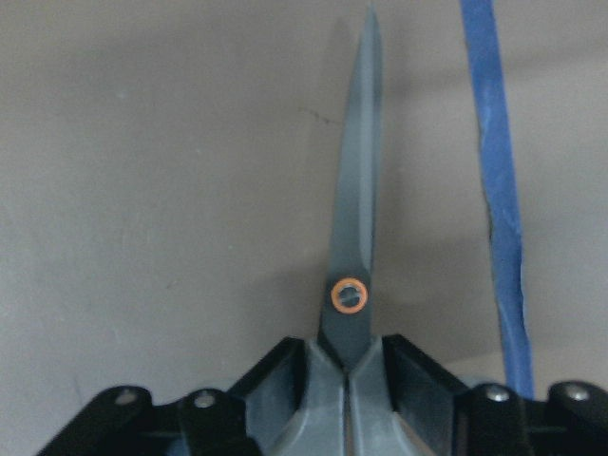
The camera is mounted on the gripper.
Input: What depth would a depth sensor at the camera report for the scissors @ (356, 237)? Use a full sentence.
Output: Relative to the camera, the scissors @ (356, 237) sit at a depth of 14.6cm.
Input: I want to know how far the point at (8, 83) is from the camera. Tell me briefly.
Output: The point at (8, 83) is at a depth of 14.1cm.
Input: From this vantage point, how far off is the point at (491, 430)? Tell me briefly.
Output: The point at (491, 430) is at a depth of 8.2cm.
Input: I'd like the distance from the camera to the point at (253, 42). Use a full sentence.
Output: The distance between the camera and the point at (253, 42) comes out to 14.1cm.
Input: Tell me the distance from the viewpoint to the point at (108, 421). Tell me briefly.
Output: The point at (108, 421) sits 8.8cm from the camera.
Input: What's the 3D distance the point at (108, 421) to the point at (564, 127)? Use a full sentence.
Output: Between the point at (108, 421) and the point at (564, 127), the distance is 15.8cm.
